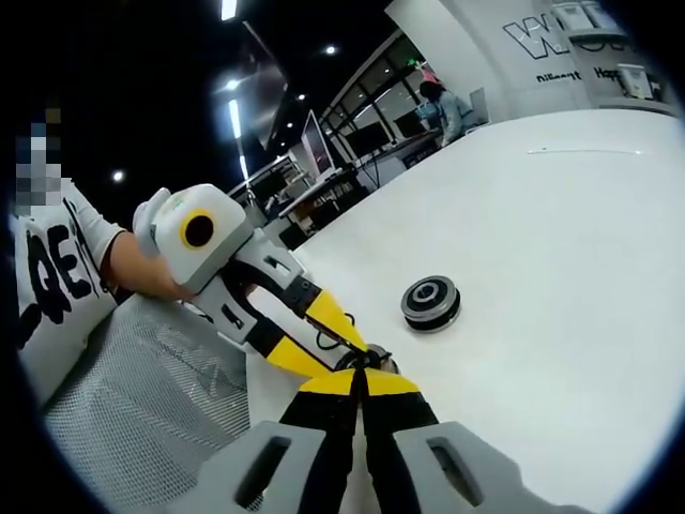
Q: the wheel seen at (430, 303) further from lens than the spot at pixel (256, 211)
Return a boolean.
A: false
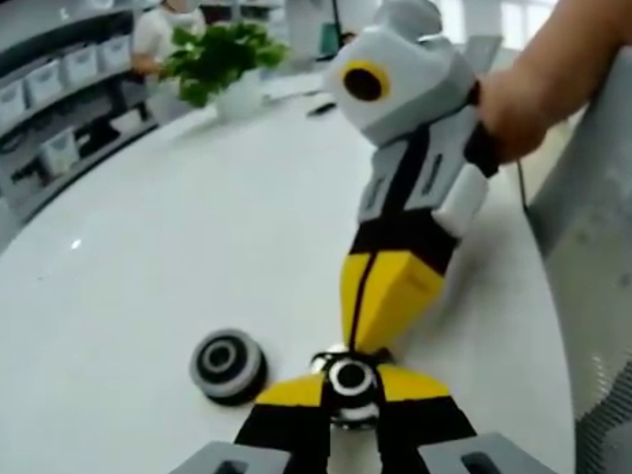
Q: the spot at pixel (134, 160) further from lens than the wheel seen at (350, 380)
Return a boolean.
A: true
